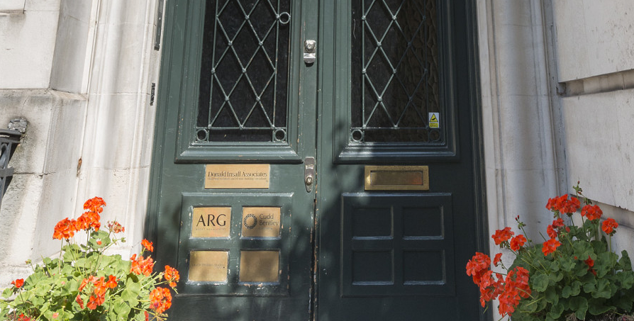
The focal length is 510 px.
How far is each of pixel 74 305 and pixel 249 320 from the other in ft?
5.14

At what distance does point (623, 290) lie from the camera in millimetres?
2841

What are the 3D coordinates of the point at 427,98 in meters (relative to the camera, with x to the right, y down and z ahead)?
(0.92, -0.51, 4.27)

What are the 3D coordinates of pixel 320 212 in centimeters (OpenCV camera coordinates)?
(3, 43, 411)

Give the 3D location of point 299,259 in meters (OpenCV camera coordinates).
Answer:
(-0.14, 0.80, 4.03)

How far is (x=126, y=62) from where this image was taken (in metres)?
3.89

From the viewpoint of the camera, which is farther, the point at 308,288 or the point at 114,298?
the point at 308,288

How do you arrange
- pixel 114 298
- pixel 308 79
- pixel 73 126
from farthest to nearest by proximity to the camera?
pixel 308 79, pixel 73 126, pixel 114 298

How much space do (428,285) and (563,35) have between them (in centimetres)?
210

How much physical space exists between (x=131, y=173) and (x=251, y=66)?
53.0 inches

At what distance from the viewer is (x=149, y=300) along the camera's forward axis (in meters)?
2.95

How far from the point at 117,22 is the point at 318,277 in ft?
8.33

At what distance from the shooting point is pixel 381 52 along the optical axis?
4.33 m

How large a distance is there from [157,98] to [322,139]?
1.41 metres

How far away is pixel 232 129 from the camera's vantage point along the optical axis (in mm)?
4246

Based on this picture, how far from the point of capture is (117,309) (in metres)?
2.77

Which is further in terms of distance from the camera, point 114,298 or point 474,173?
point 474,173

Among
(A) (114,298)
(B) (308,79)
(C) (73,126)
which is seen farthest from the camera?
(B) (308,79)

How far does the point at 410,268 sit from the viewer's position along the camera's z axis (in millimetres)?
4035

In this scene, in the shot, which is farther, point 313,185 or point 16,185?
point 313,185

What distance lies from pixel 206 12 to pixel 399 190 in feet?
7.39

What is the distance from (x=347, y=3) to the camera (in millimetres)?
4360

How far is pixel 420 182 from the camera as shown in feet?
13.6
